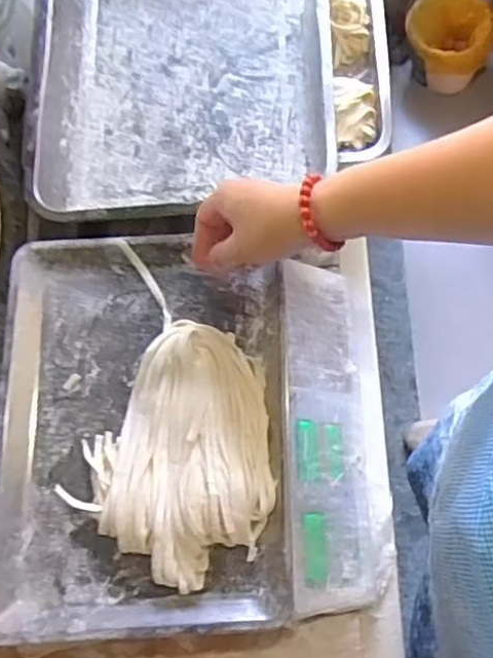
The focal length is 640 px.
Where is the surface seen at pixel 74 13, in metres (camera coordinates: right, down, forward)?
(-0.178, -0.340, 0.775)

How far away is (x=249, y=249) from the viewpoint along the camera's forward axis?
50.1 centimetres

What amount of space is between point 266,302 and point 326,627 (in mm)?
301

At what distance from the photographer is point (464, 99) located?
162.7cm

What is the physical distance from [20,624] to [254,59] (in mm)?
593

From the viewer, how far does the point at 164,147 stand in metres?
0.71

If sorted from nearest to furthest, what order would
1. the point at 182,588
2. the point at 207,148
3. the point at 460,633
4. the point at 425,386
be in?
the point at 460,633 < the point at 182,588 < the point at 207,148 < the point at 425,386

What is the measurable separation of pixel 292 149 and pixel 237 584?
0.42m

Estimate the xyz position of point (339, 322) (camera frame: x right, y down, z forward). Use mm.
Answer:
(100, -5, 658)

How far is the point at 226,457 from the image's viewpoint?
20.81 inches

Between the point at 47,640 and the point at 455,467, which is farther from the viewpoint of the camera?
the point at 47,640

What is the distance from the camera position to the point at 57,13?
0.76 m

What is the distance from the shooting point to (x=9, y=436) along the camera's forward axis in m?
0.59

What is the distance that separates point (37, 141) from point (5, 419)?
0.904ft

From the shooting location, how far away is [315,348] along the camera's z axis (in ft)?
2.06

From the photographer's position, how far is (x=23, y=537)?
1.849ft

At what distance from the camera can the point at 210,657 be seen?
1.888ft

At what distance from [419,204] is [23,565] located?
42.9 cm

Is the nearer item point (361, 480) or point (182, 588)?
point (182, 588)

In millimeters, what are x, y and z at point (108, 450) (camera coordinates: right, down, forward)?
(-113, 107, 572)

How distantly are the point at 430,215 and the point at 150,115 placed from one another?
39.8 cm

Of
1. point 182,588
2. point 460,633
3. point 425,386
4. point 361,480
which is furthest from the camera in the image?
point 425,386

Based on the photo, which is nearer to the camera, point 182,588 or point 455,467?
point 455,467
